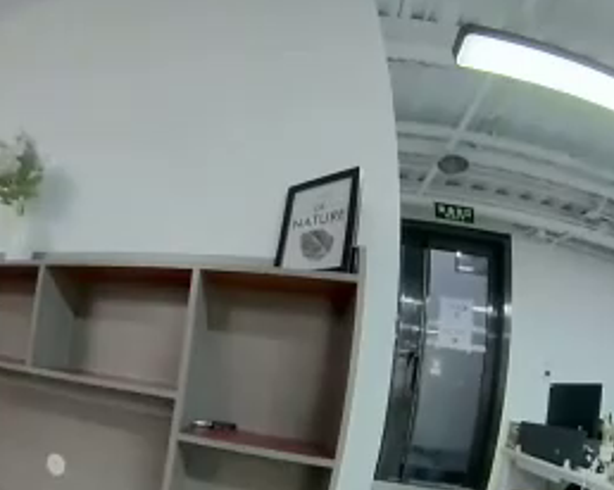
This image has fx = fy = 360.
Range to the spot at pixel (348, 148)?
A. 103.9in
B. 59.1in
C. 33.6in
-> C
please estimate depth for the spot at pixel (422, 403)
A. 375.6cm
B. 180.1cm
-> A
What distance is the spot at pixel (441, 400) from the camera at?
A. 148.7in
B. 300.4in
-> A
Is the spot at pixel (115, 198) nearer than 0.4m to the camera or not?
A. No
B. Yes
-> A
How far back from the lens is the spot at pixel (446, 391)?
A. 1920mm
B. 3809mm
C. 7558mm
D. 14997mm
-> B
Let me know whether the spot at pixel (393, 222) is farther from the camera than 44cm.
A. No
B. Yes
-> B
